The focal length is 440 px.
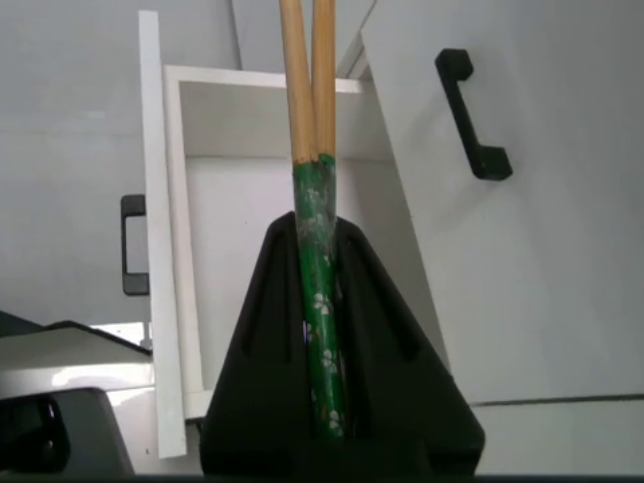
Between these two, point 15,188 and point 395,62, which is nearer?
point 395,62

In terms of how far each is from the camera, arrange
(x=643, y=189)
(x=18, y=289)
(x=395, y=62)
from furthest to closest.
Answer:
(x=18, y=289) → (x=395, y=62) → (x=643, y=189)

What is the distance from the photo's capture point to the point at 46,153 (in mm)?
830

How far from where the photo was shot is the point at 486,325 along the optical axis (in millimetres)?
325

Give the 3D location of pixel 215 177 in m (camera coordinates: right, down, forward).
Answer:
(-0.137, -0.080, 0.542)

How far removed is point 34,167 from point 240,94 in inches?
23.73

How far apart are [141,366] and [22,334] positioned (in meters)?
0.163

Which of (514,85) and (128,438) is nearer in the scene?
(514,85)

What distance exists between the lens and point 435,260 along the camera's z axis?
0.374 m

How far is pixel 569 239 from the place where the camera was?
26.5 cm

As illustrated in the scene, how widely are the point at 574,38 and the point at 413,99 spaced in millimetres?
154

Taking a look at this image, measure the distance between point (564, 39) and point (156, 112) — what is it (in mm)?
300

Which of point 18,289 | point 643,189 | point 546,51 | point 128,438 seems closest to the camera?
point 643,189

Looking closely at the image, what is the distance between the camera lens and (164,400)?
28.4 cm

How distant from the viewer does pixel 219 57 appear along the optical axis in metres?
1.026

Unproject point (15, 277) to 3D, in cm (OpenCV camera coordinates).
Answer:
(-55.8, 6.5, 73.8)

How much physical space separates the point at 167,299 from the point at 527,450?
0.263 m

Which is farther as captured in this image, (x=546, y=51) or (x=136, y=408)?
(x=136, y=408)

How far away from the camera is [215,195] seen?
53.4 cm

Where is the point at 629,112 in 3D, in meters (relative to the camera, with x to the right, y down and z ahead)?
(0.155, -0.066, 0.232)

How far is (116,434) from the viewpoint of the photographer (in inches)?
20.12

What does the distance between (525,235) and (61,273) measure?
777 mm

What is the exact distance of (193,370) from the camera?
1.069 ft
